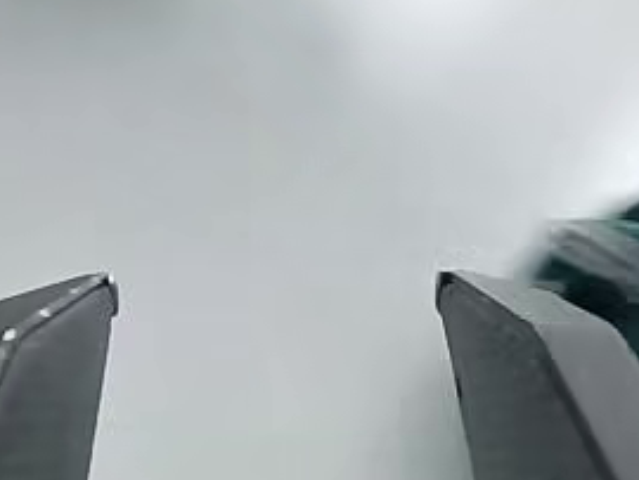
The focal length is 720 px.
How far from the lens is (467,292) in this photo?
9.1cm

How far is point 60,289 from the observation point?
8.6cm

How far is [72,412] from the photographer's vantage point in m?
0.079

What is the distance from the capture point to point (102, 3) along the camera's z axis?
0.271 metres
